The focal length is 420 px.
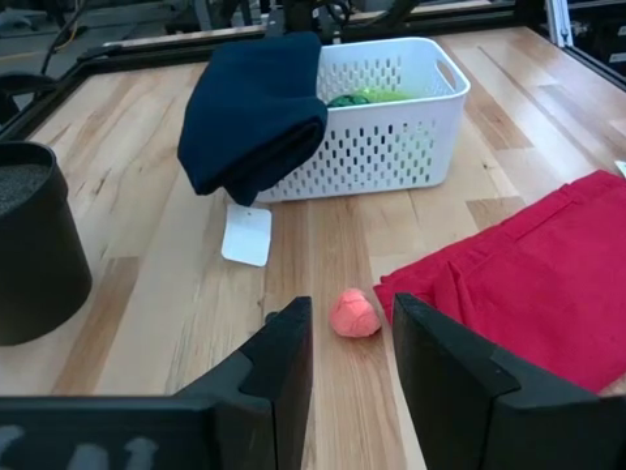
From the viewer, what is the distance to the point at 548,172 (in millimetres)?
376

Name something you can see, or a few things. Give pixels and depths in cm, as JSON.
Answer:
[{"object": "red strawberry", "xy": [355, 313], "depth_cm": 25.6}]

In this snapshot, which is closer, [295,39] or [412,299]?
[412,299]

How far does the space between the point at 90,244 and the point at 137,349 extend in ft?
0.43

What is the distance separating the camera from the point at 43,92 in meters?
0.61

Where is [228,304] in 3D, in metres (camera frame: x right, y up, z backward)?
(-0.059, -0.049, -0.293)

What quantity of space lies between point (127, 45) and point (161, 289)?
635 mm

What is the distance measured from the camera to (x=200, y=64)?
27.20 inches

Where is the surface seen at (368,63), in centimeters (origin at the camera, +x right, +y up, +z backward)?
(5.7, 17.8, -44.0)

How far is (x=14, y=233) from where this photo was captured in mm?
233

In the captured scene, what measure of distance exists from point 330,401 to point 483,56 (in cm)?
56.1

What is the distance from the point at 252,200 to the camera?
0.33 m

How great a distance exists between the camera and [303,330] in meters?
0.08

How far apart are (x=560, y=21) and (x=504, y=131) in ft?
1.02

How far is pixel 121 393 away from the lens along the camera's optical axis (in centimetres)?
24.8

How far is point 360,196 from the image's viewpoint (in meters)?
0.38

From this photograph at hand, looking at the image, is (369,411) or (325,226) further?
(325,226)

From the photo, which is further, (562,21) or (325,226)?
(562,21)
